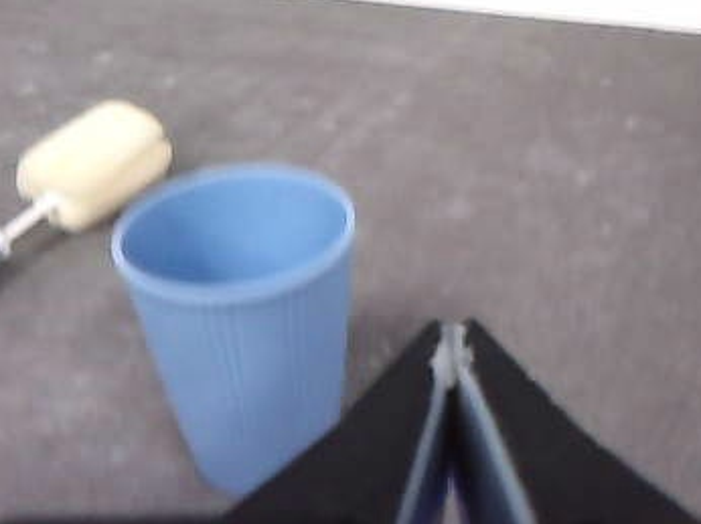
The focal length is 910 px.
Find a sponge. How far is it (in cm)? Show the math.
Position in the image: (110, 150)
Opposite edges: (45, 199), (154, 119)
Span in the image = sqrt((154 - 45)**2 + (199 - 119)**2) = 135 px
Physical span ~ 7.4 cm
Distance from the camera = focal length * physical span / span in the image = 910 * 7.4 / 135 = 49.9 cm
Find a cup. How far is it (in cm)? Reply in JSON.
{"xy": [231, 255], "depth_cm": 36.2}
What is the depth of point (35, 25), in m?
0.788
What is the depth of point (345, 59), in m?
0.722
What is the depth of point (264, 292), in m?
0.291
